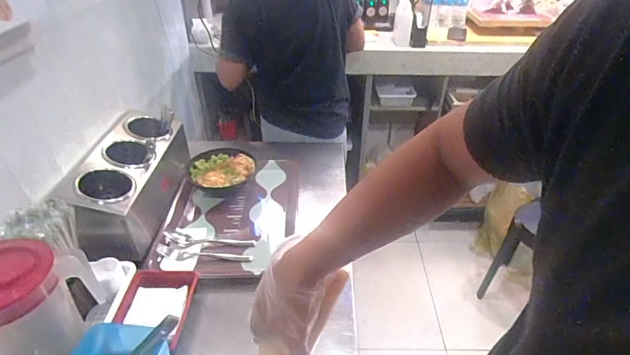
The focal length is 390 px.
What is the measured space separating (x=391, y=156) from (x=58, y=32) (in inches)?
27.58

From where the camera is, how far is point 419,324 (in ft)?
5.130

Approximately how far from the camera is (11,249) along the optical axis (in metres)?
0.583

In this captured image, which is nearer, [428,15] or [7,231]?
[7,231]

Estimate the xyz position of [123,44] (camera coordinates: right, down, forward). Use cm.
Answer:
(-56.2, -38.9, 117.7)

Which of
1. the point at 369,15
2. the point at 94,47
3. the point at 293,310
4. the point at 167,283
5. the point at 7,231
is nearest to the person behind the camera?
the point at 293,310

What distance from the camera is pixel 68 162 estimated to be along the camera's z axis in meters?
0.806

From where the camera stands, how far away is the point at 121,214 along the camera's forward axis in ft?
2.602

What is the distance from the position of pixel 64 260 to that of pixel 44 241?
0.210 ft

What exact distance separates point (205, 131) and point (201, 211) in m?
0.847

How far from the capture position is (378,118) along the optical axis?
2.047 meters

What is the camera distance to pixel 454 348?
58.86 inches

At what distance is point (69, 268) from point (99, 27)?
0.747 m

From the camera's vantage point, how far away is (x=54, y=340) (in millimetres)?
608

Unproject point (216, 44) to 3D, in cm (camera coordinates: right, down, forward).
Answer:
(-41.4, -55.9, 167.7)

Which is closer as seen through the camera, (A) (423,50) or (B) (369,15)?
(A) (423,50)

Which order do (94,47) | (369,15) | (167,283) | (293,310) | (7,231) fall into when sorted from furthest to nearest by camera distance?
(369,15) → (94,47) → (167,283) → (7,231) → (293,310)

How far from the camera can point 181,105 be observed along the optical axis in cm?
158.4

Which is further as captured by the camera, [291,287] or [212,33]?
[212,33]

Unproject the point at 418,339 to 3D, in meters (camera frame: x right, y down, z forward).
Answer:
(0.413, 0.643, 1.525)

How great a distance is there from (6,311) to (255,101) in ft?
3.632

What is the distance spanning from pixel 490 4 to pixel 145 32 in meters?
1.421

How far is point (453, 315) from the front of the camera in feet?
5.249
